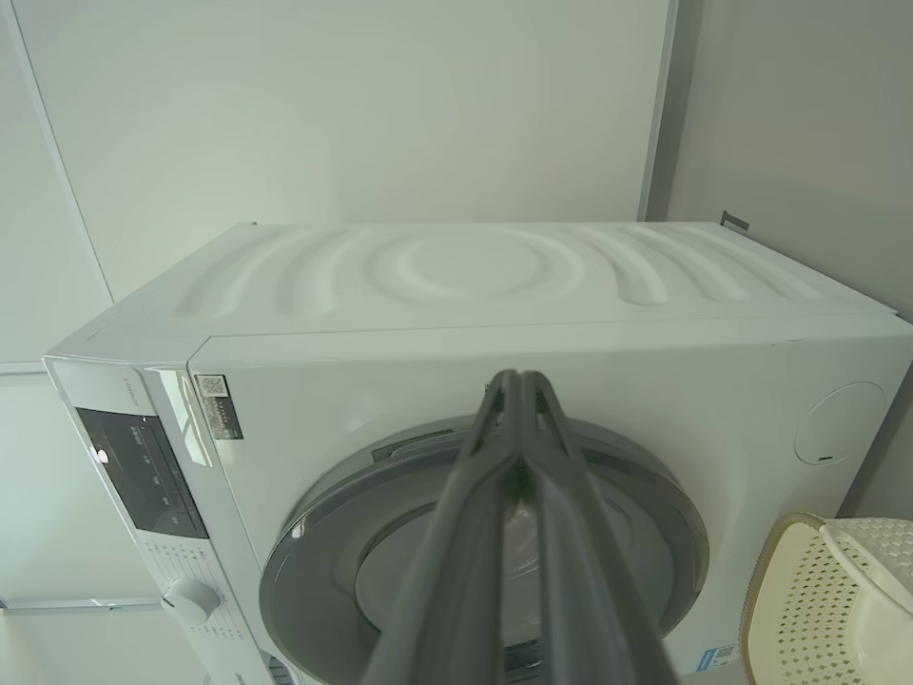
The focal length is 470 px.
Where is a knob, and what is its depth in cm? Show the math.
Location: (188, 600)
Opposite edges: (170, 585), (209, 616)
Apparent span = sqrt((209 - 170)^2 + (616 - 585)^2) = 50 px
Real span: about 5.1 cm
Distance from the camera = focal length * real span / apparent span = 470 * 5.1 / 50 = 47.9 cm
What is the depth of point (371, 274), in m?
0.525
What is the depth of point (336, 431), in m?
0.388
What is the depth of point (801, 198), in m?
0.609
